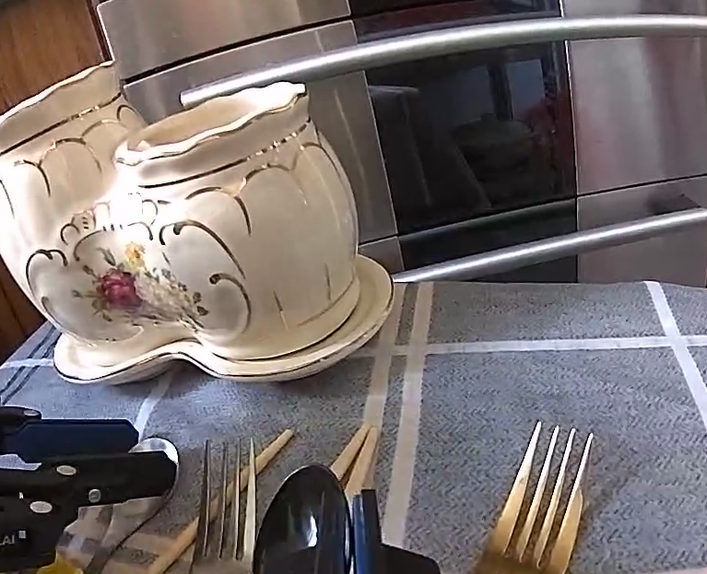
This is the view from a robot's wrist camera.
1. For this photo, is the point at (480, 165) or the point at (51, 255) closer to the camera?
point at (51, 255)
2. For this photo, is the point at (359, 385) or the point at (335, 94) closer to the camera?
point at (359, 385)
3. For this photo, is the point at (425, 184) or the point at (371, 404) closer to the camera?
point at (371, 404)
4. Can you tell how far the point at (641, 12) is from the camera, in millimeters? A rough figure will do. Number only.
464
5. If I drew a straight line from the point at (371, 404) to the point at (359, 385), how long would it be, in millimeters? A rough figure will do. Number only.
14
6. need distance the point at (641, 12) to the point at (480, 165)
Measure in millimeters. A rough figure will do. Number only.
238
